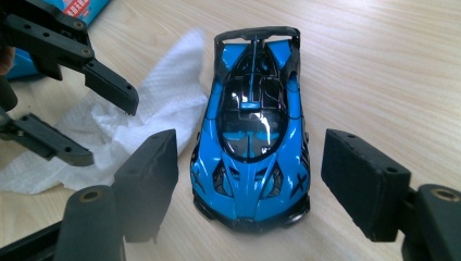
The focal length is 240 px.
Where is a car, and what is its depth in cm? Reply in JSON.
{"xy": [250, 165], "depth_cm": 12.9}
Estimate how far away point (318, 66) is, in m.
0.20
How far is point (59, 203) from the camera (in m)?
0.16
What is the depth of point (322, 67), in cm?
20.1
